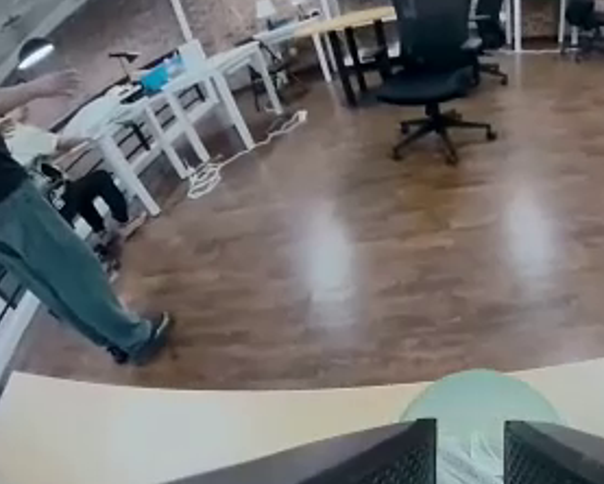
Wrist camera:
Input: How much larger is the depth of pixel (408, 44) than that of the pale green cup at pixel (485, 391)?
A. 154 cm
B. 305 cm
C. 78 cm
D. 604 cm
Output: A
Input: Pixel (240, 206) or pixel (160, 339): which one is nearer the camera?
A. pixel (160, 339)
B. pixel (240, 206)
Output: A
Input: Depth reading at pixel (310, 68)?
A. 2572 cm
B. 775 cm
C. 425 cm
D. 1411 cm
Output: C
